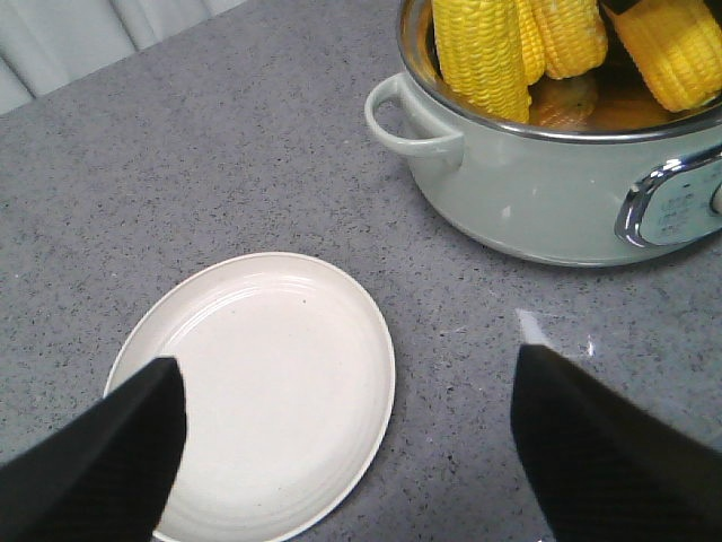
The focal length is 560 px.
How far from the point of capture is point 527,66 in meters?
0.379

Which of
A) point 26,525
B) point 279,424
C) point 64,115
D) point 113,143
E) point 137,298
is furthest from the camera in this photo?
point 64,115

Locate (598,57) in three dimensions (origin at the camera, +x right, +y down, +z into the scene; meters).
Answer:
(0.170, -0.130, 0.383)

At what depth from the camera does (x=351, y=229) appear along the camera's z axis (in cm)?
45.1

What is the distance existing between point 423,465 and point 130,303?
26.3 cm

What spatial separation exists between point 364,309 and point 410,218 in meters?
0.101

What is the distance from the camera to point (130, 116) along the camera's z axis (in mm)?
598

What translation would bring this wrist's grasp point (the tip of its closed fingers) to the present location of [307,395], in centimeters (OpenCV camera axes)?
(-2.6, 6.7, 24.9)

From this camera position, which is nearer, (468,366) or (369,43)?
(468,366)

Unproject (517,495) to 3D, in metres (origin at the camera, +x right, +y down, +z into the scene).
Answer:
(0.096, 0.140, 0.320)

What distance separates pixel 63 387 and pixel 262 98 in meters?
0.322

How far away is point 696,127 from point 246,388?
302mm

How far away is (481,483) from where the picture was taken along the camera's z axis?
0.327 metres

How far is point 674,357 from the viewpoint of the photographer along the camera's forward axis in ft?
1.134

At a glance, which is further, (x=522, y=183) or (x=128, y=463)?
(x=522, y=183)

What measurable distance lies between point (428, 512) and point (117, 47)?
0.600 m

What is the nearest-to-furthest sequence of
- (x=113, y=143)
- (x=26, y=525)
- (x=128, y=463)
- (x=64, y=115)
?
(x=26, y=525), (x=128, y=463), (x=113, y=143), (x=64, y=115)

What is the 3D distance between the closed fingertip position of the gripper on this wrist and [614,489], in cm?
5.7

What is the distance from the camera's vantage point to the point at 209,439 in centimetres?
36.4

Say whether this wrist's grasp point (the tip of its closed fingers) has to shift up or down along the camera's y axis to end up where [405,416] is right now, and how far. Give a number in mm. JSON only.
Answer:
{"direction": "down", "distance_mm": 76}

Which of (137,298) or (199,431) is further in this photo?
(137,298)

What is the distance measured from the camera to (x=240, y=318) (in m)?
0.411

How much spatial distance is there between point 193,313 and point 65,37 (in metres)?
0.402

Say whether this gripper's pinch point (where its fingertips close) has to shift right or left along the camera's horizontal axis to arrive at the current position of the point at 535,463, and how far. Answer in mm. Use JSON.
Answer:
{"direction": "right", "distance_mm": 34}

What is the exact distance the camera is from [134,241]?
19.38 inches

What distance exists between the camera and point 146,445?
0.090m

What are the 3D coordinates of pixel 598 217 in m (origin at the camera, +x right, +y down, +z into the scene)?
(0.142, -0.017, 0.318)
